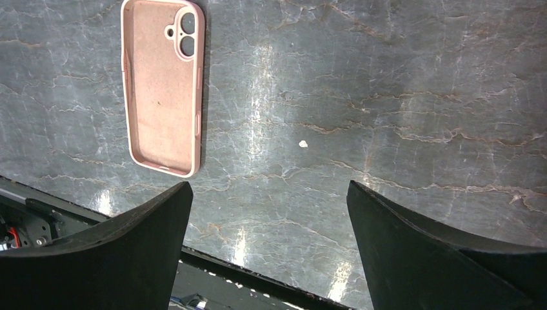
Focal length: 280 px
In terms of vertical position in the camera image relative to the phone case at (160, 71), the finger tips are further down.
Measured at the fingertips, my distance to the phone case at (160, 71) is 16.8 centimetres.
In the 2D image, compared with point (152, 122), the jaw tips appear lower.
